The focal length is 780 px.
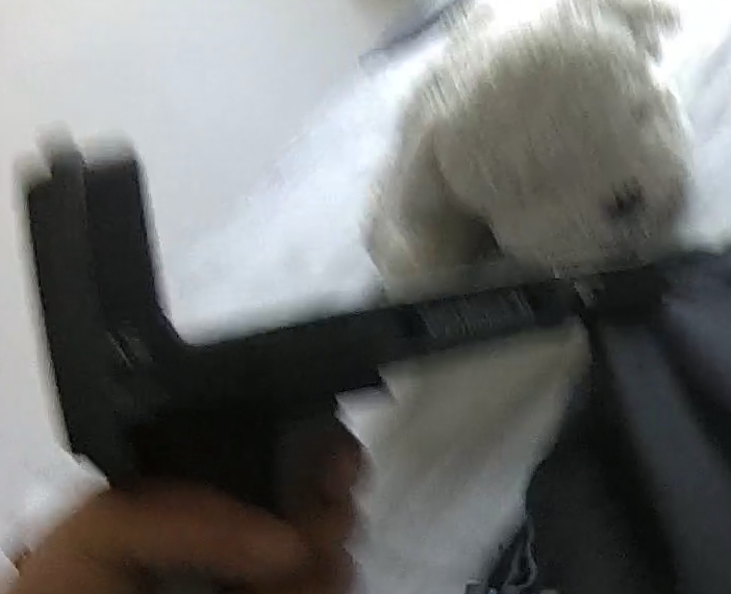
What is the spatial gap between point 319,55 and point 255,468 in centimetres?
205.5

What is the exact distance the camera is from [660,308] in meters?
0.253

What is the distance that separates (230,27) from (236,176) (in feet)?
1.380

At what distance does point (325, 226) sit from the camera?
0.797 m

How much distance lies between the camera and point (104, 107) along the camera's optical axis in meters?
1.806

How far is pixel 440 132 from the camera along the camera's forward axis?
38.3 cm

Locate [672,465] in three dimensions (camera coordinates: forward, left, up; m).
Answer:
(0.202, -0.086, -0.047)

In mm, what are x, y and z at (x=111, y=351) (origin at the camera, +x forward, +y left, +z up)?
(180, 61, -11)

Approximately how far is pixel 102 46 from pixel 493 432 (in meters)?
1.809

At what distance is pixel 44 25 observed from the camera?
1.740m

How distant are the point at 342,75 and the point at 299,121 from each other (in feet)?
0.651

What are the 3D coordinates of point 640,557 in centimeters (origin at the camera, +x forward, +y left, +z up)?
(19.6, -7.5, -7.2)

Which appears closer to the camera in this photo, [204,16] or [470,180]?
[470,180]

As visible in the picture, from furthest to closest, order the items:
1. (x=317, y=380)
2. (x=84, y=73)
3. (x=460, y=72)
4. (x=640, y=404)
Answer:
(x=84, y=73) → (x=460, y=72) → (x=640, y=404) → (x=317, y=380)

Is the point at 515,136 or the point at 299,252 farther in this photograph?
the point at 299,252

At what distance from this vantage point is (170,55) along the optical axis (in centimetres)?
190.5

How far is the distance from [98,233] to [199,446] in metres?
0.061

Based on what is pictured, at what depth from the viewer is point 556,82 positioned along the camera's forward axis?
34.0 cm

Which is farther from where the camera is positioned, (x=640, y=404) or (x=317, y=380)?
(x=640, y=404)

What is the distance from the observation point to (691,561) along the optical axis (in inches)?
6.93

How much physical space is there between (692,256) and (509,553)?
0.127 m

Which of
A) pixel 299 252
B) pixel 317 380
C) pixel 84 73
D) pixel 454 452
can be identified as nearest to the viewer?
pixel 317 380

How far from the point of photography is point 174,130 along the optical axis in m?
1.897
